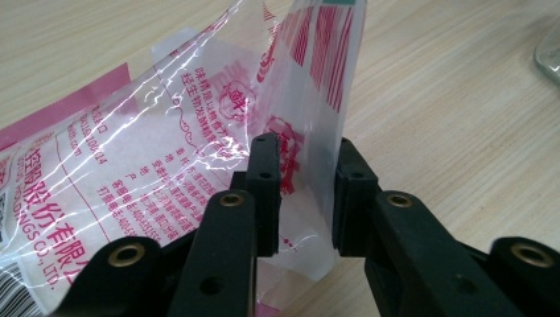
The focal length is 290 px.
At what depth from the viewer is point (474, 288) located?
0.048 m

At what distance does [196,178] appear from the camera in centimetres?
12.6

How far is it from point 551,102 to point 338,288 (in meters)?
0.152

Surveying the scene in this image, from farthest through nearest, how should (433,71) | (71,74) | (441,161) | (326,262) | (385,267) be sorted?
(71,74), (433,71), (441,161), (326,262), (385,267)

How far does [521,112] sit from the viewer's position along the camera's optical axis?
15.0 cm

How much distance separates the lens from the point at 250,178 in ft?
0.257

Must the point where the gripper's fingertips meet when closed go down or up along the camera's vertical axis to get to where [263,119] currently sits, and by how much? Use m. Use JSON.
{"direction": "up", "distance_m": 0.026}

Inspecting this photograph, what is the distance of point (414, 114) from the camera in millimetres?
155

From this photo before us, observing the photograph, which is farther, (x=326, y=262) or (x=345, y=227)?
(x=326, y=262)

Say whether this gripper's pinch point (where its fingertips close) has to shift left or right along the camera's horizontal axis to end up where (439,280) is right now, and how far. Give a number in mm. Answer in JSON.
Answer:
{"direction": "right", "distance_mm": 18}

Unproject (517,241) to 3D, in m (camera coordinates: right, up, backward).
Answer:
(0.050, -0.017, -0.060)

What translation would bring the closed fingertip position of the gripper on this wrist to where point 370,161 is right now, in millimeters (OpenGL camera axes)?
(35, 6, -27)

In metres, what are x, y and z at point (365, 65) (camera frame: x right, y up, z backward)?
(0.053, 0.058, -0.179)

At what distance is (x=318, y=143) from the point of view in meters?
0.091

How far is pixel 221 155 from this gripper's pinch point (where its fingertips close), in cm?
4.4

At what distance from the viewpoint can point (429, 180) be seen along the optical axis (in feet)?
0.436

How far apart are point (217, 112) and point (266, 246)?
8.8cm

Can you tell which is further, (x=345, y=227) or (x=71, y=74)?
(x=71, y=74)

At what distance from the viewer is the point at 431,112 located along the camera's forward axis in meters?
0.154

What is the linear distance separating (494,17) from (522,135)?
104 mm

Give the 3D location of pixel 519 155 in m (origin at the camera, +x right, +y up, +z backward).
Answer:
(0.115, 0.002, -0.136)

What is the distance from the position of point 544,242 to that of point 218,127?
149 mm

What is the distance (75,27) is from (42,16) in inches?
1.63

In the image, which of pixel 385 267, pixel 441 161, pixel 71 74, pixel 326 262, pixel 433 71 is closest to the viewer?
pixel 385 267

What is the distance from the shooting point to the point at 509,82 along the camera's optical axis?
0.162m

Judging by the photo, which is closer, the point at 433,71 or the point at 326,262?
the point at 326,262

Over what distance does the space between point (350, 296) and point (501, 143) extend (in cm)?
10.7
